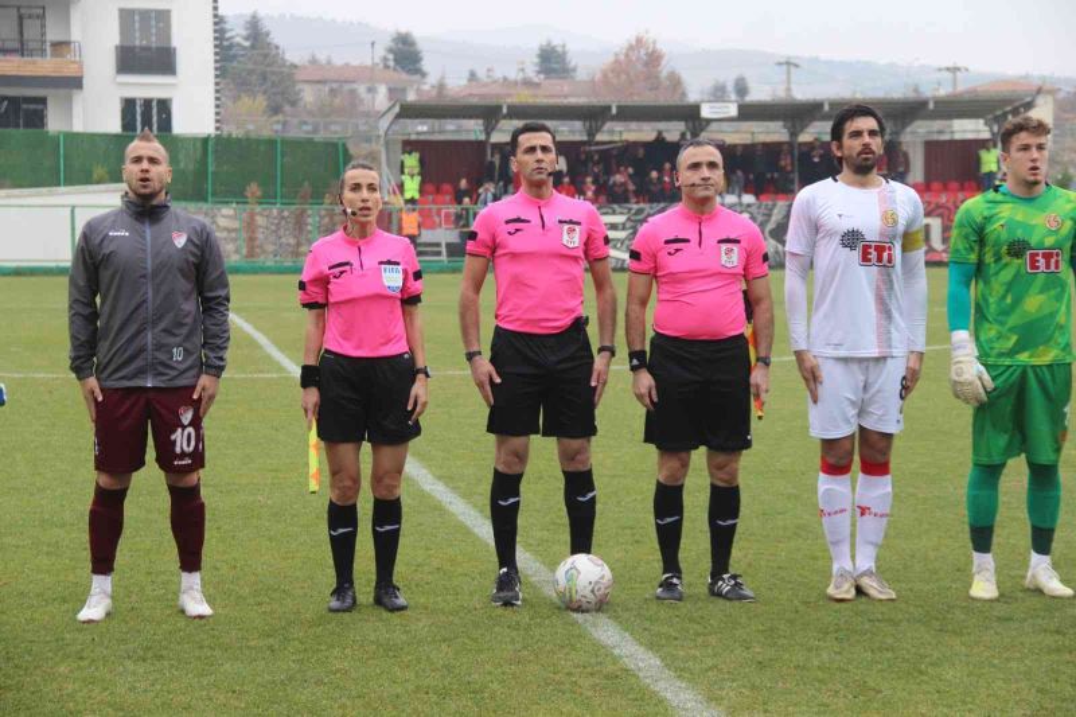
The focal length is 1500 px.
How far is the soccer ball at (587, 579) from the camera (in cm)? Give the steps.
Edge pixels: (554, 583), (613, 582)
Physical size ≈ 25.0 cm
Apparent size = √((613 − 554)² + (583 − 582)²) = 59 px
Depth = focal length × physical size ÷ apparent size = 1500 × 25.0 ÷ 59 = 635.6 cm
